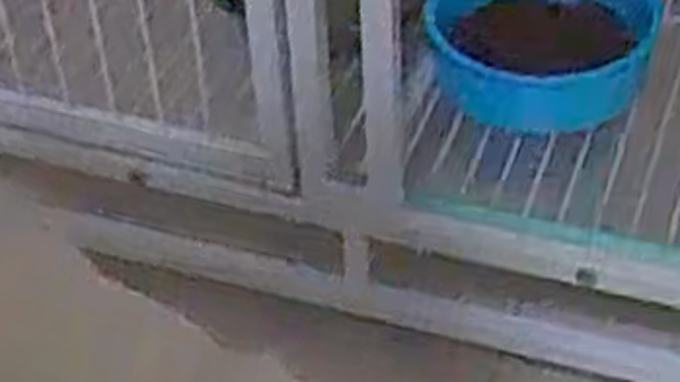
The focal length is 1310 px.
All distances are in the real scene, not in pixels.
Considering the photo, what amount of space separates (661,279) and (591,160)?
0.098 meters

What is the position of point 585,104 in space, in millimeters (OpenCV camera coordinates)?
(136, -48, 737)

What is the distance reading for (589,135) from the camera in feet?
2.426

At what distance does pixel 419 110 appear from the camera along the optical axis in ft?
2.495

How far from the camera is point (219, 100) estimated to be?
75.1cm

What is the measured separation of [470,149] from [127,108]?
197mm

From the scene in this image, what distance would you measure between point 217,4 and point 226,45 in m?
0.036

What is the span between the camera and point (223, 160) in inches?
28.25

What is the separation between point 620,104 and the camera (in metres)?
0.732

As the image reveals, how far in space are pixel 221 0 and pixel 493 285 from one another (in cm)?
21.2

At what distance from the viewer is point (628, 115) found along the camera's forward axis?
732 millimetres

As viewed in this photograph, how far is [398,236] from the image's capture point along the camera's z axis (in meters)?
0.709

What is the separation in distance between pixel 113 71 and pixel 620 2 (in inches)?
12.11

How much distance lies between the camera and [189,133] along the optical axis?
28.25 inches

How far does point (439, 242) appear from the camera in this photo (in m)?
0.702

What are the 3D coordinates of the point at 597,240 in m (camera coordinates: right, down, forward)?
(0.132, 0.026, 0.677)

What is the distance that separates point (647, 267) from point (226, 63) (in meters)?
0.255

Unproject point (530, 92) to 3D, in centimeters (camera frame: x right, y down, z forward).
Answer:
(10.8, -5.5, 74.7)
